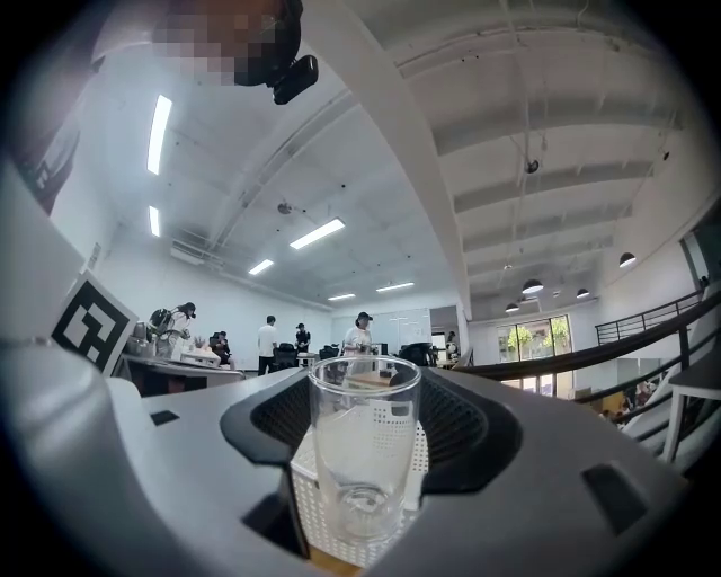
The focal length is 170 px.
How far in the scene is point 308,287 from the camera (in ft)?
21.307

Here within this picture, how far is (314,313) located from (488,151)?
23.621 ft

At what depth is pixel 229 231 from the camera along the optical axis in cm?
335.8

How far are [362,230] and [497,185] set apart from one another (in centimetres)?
297.8

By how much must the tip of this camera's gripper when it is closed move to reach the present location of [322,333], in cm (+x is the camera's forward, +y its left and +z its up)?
(688.9, 177.7, -192.2)

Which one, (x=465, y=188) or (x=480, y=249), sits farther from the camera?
(x=480, y=249)

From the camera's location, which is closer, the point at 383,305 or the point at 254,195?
the point at 254,195

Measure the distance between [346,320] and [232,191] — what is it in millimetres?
5699

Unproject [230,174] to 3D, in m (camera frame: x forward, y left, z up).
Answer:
(2.021, 2.152, 1.801)

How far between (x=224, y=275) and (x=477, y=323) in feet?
28.025

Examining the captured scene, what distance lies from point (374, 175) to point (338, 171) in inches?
23.05

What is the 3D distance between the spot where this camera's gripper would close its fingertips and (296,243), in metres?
3.150

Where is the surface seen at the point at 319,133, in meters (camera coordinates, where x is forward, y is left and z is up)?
(1.633, 0.553, 1.861)

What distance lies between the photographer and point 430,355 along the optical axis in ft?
2.912

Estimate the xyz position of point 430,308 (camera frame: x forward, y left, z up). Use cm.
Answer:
(534.7, -215.4, -71.0)

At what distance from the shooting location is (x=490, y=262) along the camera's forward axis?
15.512 ft

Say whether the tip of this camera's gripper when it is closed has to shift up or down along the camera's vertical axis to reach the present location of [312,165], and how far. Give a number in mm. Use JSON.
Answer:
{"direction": "up", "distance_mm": 1943}

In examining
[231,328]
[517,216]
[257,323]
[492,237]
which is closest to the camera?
[517,216]

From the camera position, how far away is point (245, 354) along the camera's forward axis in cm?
459.7

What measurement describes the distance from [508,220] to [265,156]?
4919 millimetres

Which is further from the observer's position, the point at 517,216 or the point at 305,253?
the point at 305,253

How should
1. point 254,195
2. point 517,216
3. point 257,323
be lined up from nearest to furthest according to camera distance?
point 254,195
point 517,216
point 257,323

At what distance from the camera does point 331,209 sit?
10.613 ft

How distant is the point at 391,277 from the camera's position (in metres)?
6.186

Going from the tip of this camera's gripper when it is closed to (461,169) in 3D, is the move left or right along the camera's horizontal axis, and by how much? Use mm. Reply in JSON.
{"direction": "right", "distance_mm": 1596}

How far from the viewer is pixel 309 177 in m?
2.493

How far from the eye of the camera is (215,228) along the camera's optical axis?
3148mm
